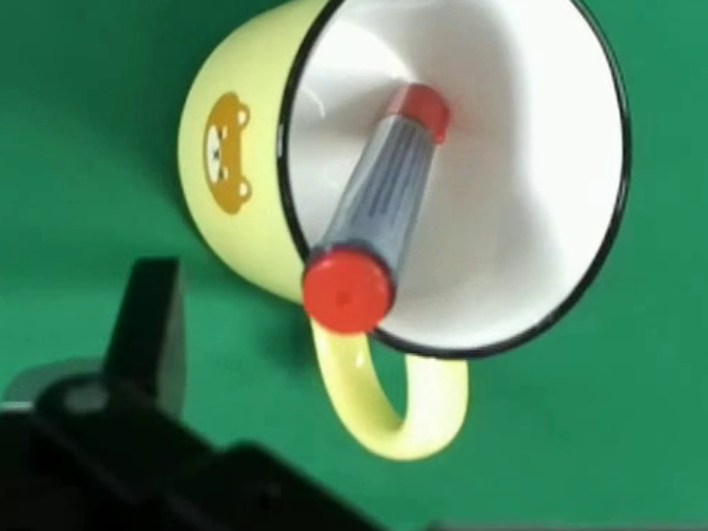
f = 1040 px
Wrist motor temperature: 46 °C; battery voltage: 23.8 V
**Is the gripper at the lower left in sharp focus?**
No, the gripper at the lower left looks blurry.

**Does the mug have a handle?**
Yes, the mug has a handle.

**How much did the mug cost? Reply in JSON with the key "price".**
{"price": "can't tell from the photo"}

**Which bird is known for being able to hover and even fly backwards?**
The hummingbird can hover and fly backwards.

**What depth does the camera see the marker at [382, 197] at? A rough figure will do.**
The marker at [382, 197] sits about 231 millimetres away.

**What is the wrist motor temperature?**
46 °C

